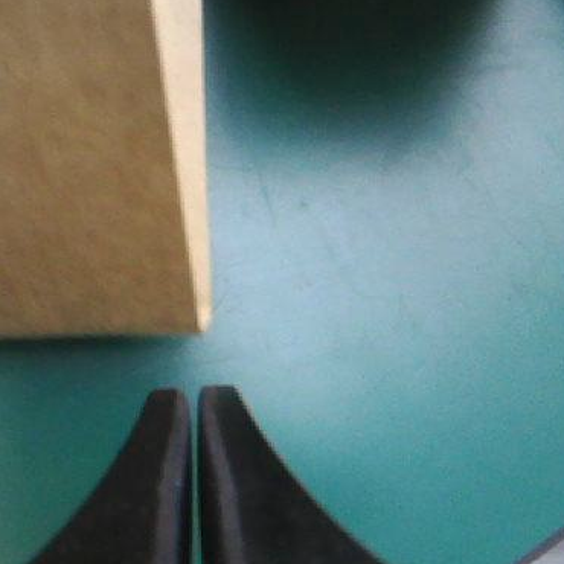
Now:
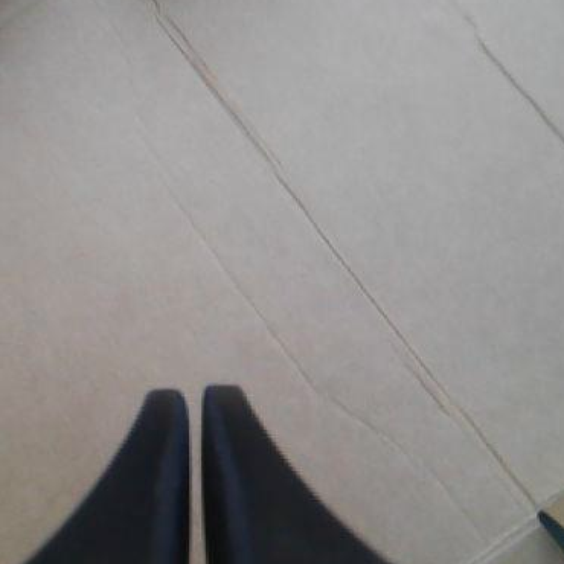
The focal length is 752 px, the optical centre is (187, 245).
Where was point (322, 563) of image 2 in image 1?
on the gripper
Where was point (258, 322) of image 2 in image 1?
out of view
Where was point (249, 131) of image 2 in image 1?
out of view
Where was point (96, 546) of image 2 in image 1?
on the gripper
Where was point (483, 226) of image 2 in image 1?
out of view
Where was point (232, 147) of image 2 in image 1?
out of view
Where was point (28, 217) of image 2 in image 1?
out of view
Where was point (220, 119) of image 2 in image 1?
out of view
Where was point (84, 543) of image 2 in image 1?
on the gripper
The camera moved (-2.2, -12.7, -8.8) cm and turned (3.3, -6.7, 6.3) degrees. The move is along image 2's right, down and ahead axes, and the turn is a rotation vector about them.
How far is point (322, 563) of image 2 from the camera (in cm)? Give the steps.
Same point in image 1: it moves with the camera, so can't triangulate
Depth ≈ 7.1 cm
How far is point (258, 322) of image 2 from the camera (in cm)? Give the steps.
Same point in image 1: out of view, so can't triangulate
Depth ≈ 28.9 cm
